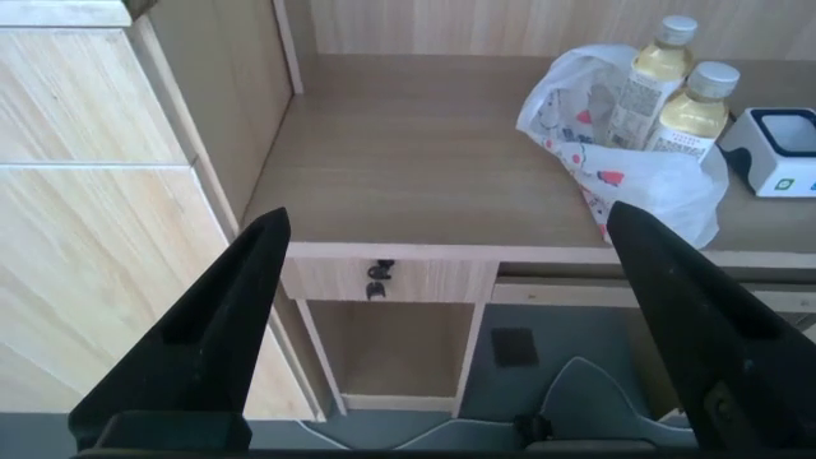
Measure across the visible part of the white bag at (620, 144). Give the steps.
Actual size ≈ 30.0 cm
Edge pixels: (553, 64), (704, 245)
Apparent size = √((704 - 553)² + (245 - 64)²) = 236 px
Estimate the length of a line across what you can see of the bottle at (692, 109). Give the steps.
Actual size ≈ 5.9 cm
Edge pixels: (669, 98), (724, 125)
Apparent size = √((724 - 669)² + (125 - 98)²) = 61 px
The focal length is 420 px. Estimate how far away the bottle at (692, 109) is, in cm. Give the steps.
Distance = focal length · actual size / apparent size = 420 · 5.9 / 61 = 40.6 cm
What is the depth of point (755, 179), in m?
0.53
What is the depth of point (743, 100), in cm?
68.3
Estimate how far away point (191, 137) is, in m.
0.38
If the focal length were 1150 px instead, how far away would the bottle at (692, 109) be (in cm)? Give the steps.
Distance = focal length · actual size / apparent size = 1150 · 5.9 / 61 = 111.2 cm
